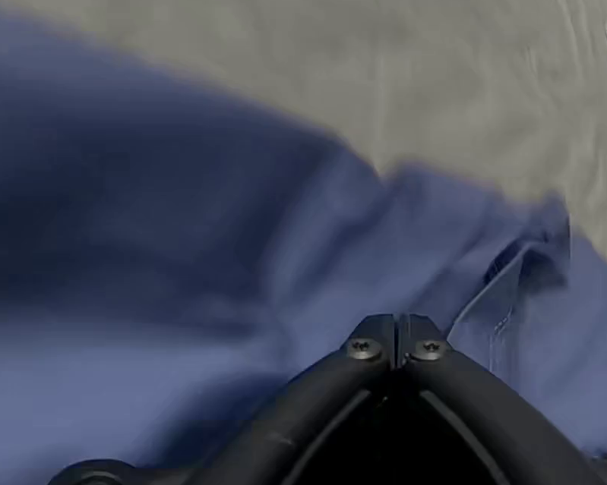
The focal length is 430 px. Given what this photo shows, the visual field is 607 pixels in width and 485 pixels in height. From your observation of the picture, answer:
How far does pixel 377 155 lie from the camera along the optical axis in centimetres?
18.4

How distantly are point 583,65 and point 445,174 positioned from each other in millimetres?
361

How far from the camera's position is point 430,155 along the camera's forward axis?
0.205 m

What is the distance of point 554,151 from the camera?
29.9 centimetres

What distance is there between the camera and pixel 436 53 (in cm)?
22.4

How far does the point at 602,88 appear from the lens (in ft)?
1.420

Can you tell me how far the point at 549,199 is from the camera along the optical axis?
27.2cm

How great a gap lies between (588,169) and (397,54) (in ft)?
0.863

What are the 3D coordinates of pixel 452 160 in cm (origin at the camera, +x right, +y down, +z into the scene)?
(7.8, -4.2, 21.5)

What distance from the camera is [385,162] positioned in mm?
187

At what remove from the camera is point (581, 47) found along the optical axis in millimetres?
413

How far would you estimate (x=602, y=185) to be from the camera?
35.9 cm

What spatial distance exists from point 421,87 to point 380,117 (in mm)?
40

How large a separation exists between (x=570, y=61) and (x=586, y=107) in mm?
54

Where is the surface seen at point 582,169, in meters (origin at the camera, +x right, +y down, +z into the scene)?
(0.251, -0.056, 0.333)

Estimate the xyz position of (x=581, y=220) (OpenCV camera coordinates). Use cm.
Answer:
(22.8, -0.8, 30.9)
